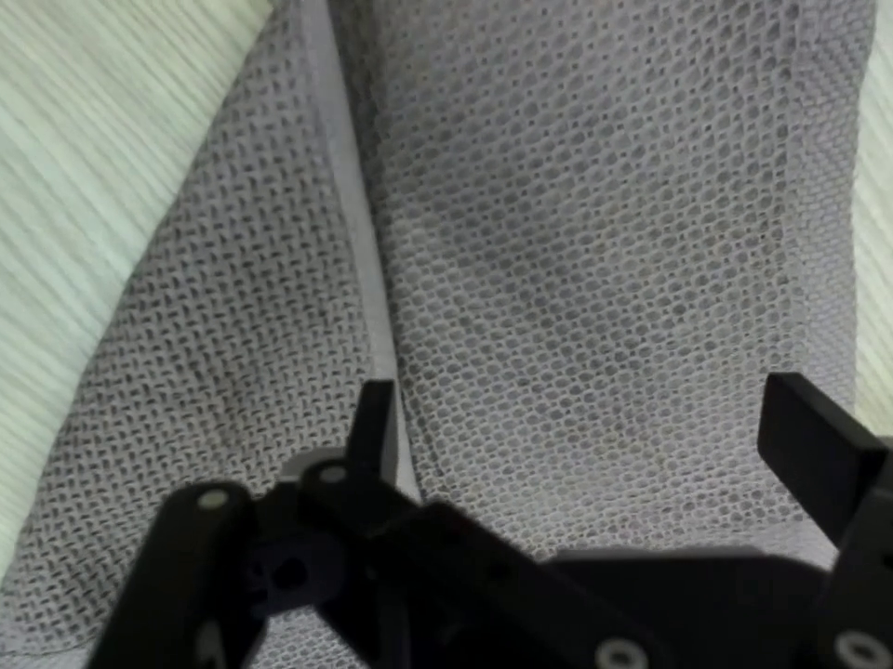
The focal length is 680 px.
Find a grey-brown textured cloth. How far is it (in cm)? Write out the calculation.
Position in the image: (592, 175)
Edges: (105, 334), (853, 334)
Size in pixels = 853 - 105 = 748 px
True size ≈ 23.7 cm
Distance = focal length × true size / size in pixels = 680 × 23.7 / 748 = 21.5 cm
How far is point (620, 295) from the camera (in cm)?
21.8
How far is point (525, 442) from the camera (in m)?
0.240
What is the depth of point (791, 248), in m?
0.216
